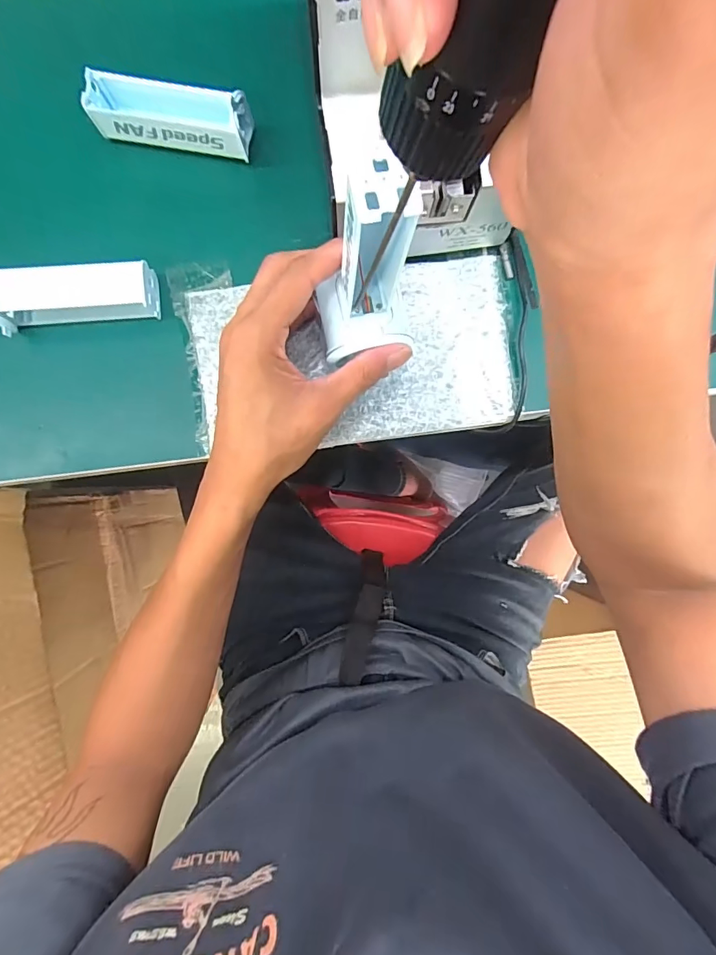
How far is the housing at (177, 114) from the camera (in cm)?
29.5
